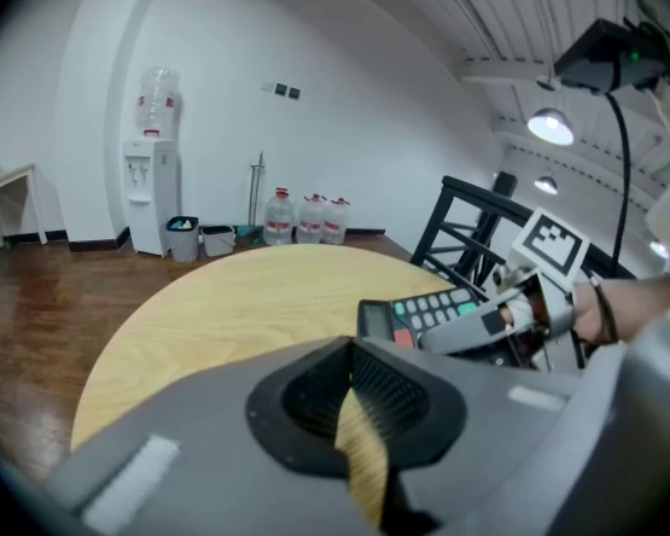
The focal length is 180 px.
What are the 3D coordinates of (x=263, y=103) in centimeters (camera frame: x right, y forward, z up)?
(-58.3, 105.7, 128.0)

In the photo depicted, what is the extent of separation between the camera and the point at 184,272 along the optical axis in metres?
1.070

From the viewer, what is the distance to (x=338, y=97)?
1255 mm

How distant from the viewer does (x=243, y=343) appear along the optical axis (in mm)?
171

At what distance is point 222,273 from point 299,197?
1.664 metres

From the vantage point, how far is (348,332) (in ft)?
0.724

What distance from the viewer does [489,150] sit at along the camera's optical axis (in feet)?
9.494

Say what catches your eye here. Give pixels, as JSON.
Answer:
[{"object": "calculator", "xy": [424, 312]}, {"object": "water dispenser", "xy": [150, 175]}]

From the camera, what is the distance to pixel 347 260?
0.361m

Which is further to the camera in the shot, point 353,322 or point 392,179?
point 392,179

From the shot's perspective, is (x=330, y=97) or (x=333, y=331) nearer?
(x=333, y=331)

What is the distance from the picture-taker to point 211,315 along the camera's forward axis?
0.597 ft

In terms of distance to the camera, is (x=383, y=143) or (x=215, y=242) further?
(x=383, y=143)

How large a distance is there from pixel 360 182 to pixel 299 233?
92.3cm

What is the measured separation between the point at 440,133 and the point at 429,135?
286 mm

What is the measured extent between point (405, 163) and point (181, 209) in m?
2.545

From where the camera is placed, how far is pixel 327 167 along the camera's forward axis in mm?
1667

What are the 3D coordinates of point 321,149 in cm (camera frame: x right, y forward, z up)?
(-13.6, 152.1, 112.8)
